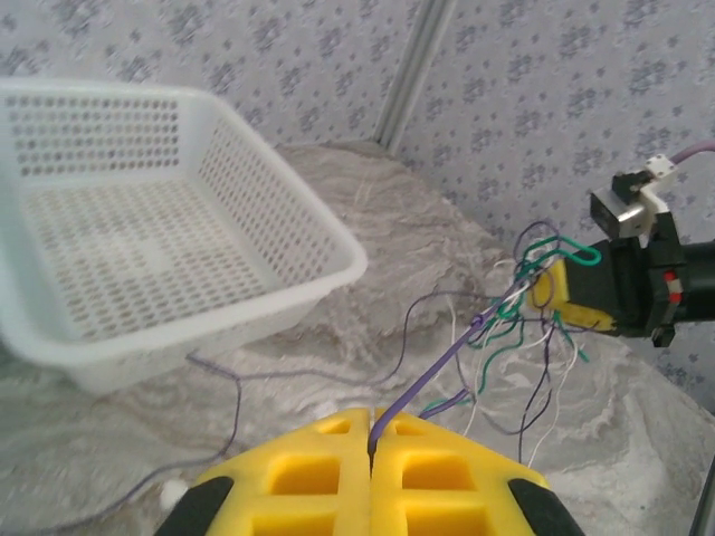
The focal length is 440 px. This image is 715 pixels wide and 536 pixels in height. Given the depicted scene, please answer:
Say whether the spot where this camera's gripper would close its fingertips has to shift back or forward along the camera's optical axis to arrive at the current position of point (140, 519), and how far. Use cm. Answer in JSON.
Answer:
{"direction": "forward", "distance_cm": 18.8}

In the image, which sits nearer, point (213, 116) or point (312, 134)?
point (213, 116)

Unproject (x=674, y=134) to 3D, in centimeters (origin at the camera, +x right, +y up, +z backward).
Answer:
(41.6, 17.9, -57.9)

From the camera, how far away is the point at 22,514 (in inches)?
10.39

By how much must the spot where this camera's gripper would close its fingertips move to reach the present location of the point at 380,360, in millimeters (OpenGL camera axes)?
(17, -59, -356)

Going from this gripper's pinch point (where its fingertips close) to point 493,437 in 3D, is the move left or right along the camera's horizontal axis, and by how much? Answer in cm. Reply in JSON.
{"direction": "right", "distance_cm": 12.5}

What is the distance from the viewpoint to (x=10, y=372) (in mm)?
321

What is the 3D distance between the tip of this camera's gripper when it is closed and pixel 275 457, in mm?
28

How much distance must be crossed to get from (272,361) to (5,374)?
19.9cm

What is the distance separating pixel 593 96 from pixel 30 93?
0.70m

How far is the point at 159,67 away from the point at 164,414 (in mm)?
422

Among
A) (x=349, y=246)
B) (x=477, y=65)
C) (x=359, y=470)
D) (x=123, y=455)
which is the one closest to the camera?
(x=359, y=470)

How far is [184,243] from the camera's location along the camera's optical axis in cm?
46.9

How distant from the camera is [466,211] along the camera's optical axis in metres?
0.83

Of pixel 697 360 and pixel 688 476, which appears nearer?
pixel 688 476

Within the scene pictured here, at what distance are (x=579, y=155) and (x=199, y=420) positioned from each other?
63.6cm

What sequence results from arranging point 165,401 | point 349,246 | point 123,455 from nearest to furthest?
point 123,455 < point 165,401 < point 349,246

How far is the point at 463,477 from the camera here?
69 millimetres

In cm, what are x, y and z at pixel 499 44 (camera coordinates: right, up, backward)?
(22.4, 36.7, -71.0)

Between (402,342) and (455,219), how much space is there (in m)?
0.32

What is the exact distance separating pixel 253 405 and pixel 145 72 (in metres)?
0.43

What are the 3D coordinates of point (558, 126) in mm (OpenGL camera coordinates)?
(305, 222, -680)

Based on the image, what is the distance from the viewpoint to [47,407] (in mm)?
312

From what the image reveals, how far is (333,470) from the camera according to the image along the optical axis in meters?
0.07

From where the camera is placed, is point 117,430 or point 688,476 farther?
point 688,476

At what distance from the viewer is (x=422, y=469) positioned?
0.236 ft

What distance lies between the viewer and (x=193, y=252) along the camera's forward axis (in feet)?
1.52
